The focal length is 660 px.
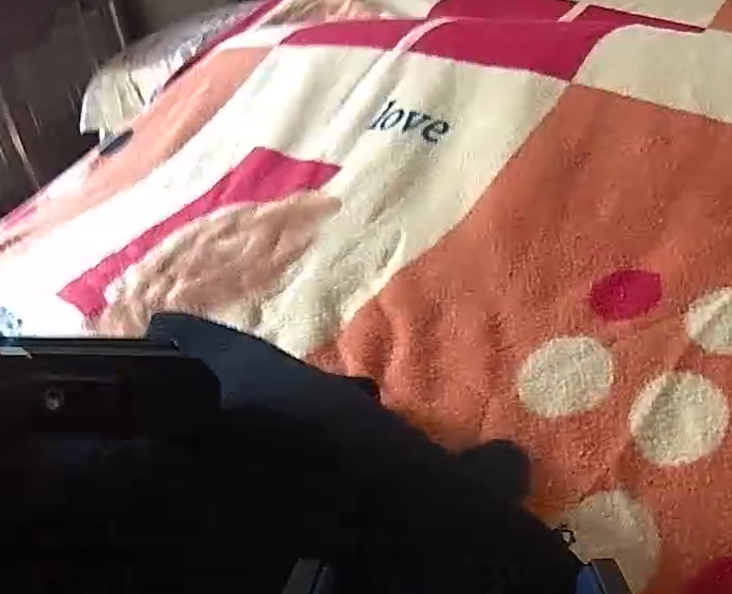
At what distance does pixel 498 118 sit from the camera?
0.330 metres

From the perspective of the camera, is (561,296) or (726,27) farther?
(726,27)

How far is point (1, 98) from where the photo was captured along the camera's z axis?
141.8 centimetres

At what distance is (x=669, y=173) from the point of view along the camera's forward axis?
0.268 meters

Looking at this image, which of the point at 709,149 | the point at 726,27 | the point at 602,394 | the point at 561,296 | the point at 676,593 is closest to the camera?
the point at 676,593

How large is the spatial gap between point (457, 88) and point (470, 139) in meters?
0.050

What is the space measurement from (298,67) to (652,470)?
1.258ft

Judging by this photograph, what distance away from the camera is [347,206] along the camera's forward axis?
320 mm

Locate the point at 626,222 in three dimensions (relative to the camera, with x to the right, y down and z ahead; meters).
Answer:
(0.106, -0.033, 0.257)

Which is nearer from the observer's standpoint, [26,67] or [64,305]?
[64,305]

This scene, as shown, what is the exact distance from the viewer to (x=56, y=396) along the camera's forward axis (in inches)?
4.89

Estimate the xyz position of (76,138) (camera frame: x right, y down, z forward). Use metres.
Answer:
(-0.850, -0.491, 1.775)

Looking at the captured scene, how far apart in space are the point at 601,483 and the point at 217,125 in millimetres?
381

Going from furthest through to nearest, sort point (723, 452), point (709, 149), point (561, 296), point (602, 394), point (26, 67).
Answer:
point (26, 67)
point (709, 149)
point (561, 296)
point (602, 394)
point (723, 452)

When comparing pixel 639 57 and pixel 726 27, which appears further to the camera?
pixel 726 27

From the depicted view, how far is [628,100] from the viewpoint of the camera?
0.303m

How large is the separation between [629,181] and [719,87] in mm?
81

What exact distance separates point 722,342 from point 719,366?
0.040 feet

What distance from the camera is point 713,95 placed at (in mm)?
282

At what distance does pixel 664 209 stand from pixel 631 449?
0.425 ft

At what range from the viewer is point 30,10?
1.385m

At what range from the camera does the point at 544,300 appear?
0.232 meters

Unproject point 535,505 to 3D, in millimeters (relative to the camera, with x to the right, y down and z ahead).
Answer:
(44, 54, 162)
